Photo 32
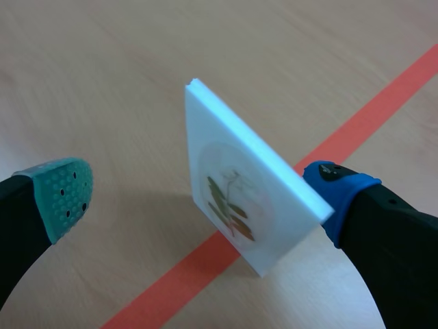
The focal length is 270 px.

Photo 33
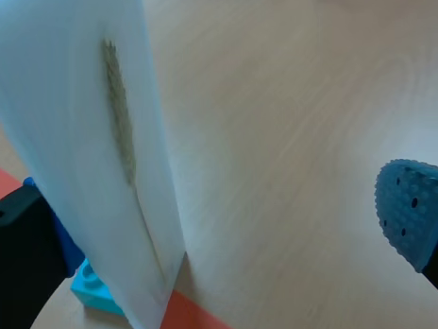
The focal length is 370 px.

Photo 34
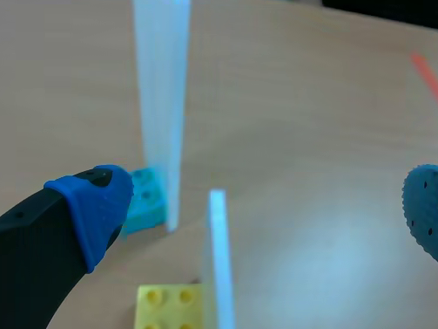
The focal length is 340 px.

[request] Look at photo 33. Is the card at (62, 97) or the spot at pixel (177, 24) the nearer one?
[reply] Looking at the card at (62, 97) and the spot at pixel (177, 24), the camera sits closer to the card at (62, 97).
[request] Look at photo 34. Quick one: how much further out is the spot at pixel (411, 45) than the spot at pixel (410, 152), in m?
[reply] From the viewpoint, the spot at pixel (411, 45) is farther than the spot at pixel (410, 152) by approximately 0.153 metres.
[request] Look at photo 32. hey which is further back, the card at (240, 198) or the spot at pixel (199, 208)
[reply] Comparing the card at (240, 198) with the spot at pixel (199, 208), the object at greater depth is the spot at pixel (199, 208).
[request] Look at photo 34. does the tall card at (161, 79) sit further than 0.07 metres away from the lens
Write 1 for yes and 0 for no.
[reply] 1
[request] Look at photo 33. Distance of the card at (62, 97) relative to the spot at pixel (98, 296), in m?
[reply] Between the spot at pixel (98, 296) and the card at (62, 97), the distance is 0.108 metres.
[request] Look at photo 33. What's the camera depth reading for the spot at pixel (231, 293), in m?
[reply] Measured from the camera, the spot at pixel (231, 293) is 0.170 metres away.
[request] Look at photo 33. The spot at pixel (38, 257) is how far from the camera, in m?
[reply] The depth of the spot at pixel (38, 257) is 0.088 metres.
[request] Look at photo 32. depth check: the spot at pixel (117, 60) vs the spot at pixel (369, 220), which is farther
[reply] Of the two, the spot at pixel (117, 60) and the spot at pixel (369, 220), the farther is the spot at pixel (117, 60).
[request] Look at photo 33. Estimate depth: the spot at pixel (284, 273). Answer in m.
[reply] In camera coordinates, the spot at pixel (284, 273) has a depth of 0.176 metres.
